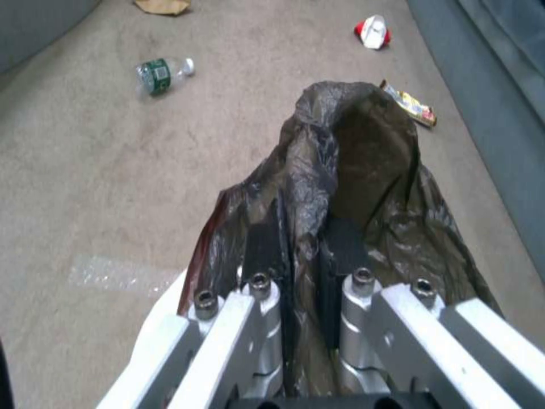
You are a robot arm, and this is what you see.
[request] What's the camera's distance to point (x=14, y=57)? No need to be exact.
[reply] 0.71 meters
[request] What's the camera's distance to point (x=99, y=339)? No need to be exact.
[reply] 0.47 meters
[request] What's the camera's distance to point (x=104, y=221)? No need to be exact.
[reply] 0.57 meters
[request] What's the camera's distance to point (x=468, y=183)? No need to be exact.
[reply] 0.84 meters
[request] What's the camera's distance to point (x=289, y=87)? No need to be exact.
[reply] 0.93 meters
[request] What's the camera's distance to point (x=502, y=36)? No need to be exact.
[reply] 0.84 meters
